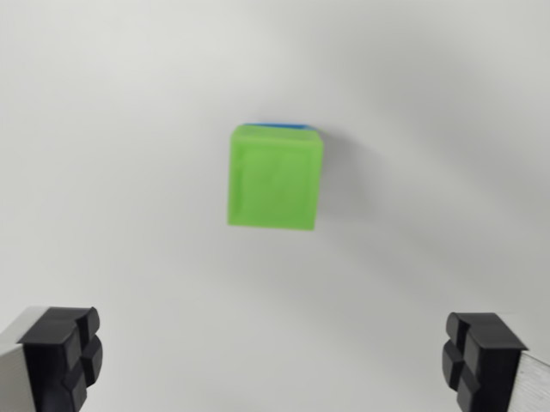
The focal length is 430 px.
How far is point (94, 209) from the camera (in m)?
0.368
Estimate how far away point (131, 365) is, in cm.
41.1
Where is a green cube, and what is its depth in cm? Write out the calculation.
Location: (276, 158)
Edge pixels: (229, 173), (319, 178)
Apparent size = √((319 - 229)² + (178 - 173)²) = 90 px
True size ≈ 5.2 cm
Distance from the camera = focal length · true size / apparent size = 430 · 5.2 / 90 = 24.8 cm
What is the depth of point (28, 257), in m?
0.380
